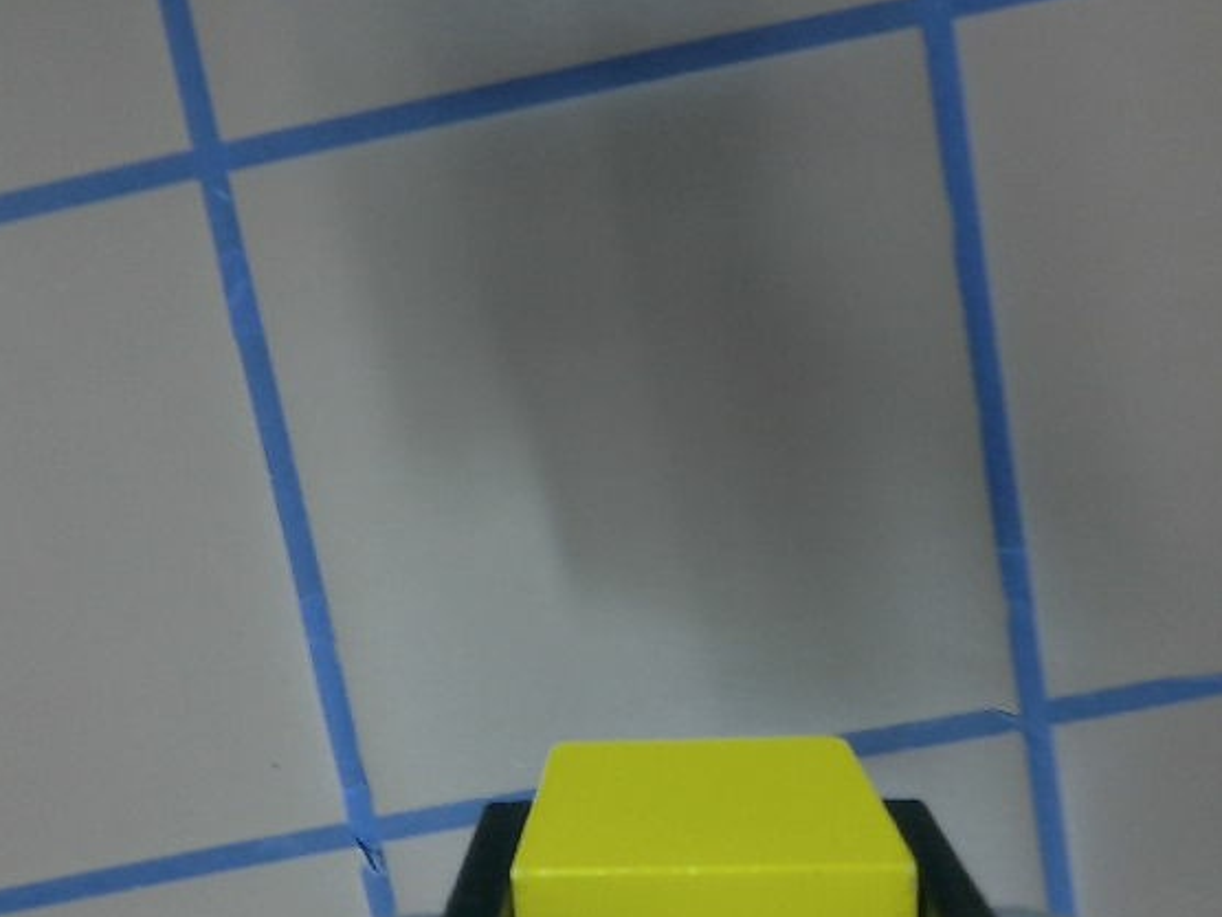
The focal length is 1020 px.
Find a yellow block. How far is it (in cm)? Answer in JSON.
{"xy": [726, 876], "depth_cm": 13.1}
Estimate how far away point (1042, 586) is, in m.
0.344
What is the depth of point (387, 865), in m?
0.361
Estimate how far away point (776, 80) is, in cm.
32.5
